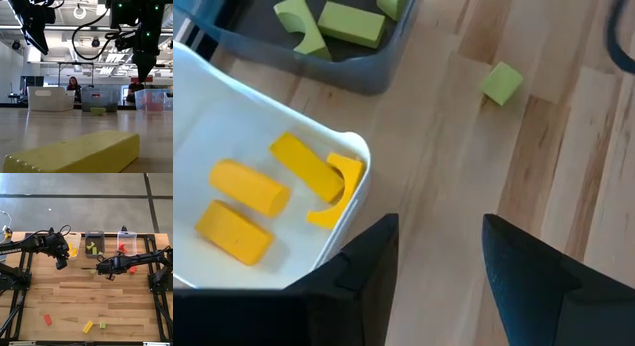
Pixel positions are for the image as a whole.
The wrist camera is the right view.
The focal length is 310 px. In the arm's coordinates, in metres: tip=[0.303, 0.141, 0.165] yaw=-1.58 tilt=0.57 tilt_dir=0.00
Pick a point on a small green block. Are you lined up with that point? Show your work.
Small green block: at (500, 82)
Spot straight below the gripper: (429, 240)
Error right in the image ≈ 0.070 m
Error up in the image ≈ 0.149 m
Image right, in the arm's axes = (cos(yaw), sin(yaw)) = (cos(-1.58), sin(-1.58)) = (-0.009, -1.000)
Image up, in the arm's axes = (-sin(yaw), cos(yaw)) = (1.000, -0.009)
Move = error right × image right + error up × image up = 0.070 × (-0.009, -1.000) + 0.149 × (1.000, -0.009) = (0.148, -0.071) m
Goal = tip + move = (0.303, 0.141) + (0.148, -0.071) = (0.451, 0.070) m
Length of the move = √(0.148² + (-0.071)²) = 0.164 m
Lined up (within 0.02 m)? 0.164 ≥ 0.02, so no
